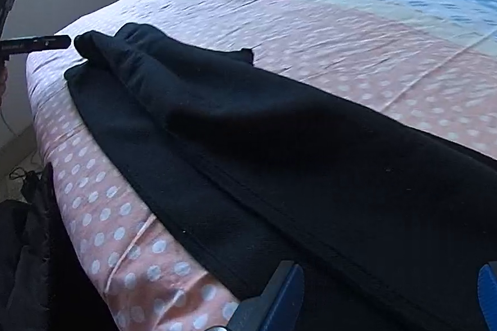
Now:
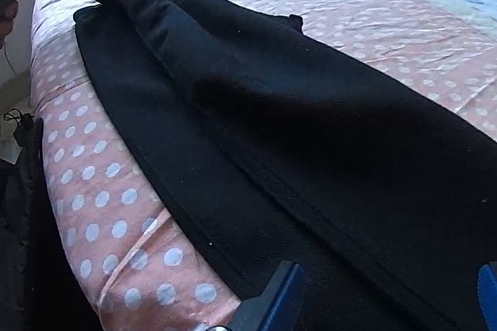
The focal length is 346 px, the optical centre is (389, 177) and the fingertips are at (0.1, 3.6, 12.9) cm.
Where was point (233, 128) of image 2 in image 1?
[198, 147]
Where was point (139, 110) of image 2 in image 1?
[126, 144]
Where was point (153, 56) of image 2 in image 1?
[134, 99]
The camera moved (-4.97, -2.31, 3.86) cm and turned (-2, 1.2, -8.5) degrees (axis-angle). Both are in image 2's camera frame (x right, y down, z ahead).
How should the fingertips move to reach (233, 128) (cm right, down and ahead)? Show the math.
Same point in image 1: (198, 147)
Lens distortion: too large to triangulate
Depth ≈ 18.2 cm
Right of the camera ≈ -8.9 cm
Down from the camera ≈ -2.8 cm
From the fingertips = (right, down, depth) - fingertips = (-8.9, -2.8, 18.2) - (0.1, 3.6, 12.9) = (-9.0, -6.4, 5.3) cm
If I closed now, would that point be between the fingertips? no
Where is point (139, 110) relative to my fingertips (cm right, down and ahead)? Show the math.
Same point in image 1: (126, 144)
Lens distortion: too large to triangulate
Depth ≈ 18.1 cm
Right of the camera ≈ -16.5 cm
Down from the camera ≈ -4.4 cm
From the fingertips = (right, down, depth) - fingertips = (-16.5, -4.4, 18.1) - (0.1, 3.6, 12.9) = (-16.6, -8.0, 5.2) cm
If I closed now, would that point be between the fingertips? no
